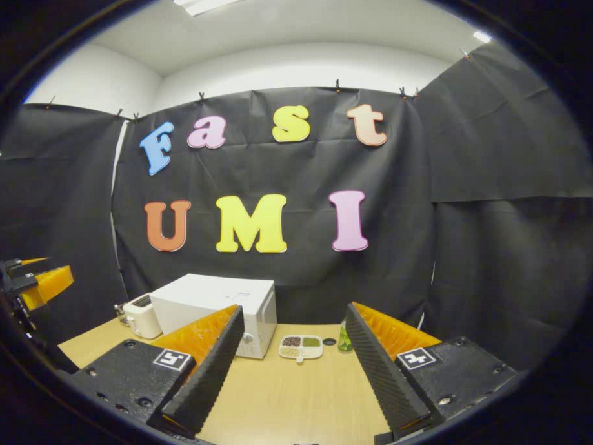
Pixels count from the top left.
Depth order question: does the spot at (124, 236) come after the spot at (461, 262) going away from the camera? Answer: Yes.
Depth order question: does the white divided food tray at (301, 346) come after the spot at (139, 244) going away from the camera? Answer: No.
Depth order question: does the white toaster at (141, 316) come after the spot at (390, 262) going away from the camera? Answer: No.
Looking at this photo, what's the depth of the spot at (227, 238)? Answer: Approximately 39.1 in.
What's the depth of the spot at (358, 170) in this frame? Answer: Approximately 36.7 in.
